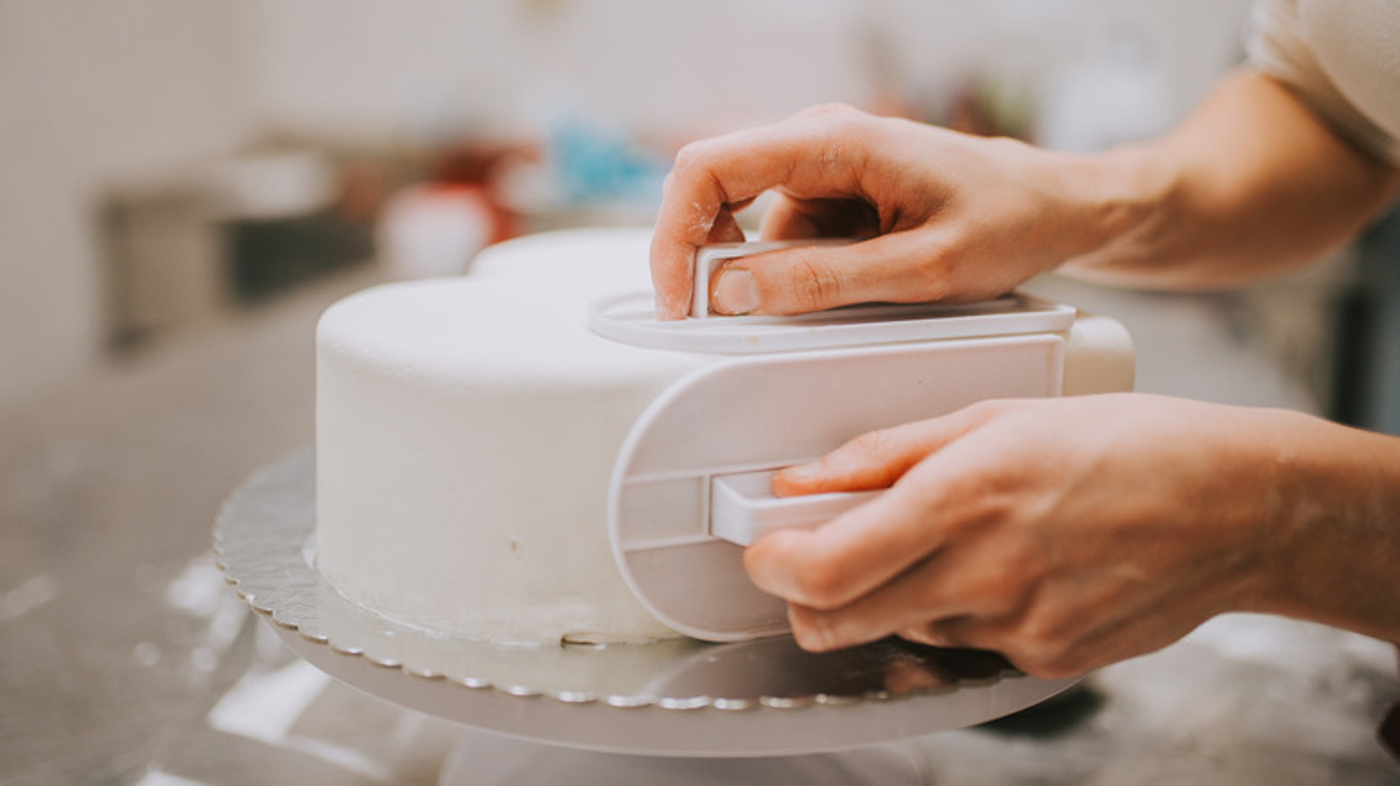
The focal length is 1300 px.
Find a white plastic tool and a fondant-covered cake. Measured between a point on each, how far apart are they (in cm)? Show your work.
White plastic tool: at (806, 417), depth ≈ 39.2 cm
Fondant-covered cake: at (553, 424), depth ≈ 39.0 cm
Gap across the image ≈ 7.6 cm
Depth gap = 39.2 - 39.0 = 0.2 cm
Distance = √(gap across the image² + depth gap²) = √(7.6² + 0.2²) = 7.6 cm
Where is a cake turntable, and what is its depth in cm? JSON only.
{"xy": [609, 679], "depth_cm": 38.3}
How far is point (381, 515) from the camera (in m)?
0.415
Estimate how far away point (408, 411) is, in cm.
40.2
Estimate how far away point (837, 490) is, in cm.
37.4
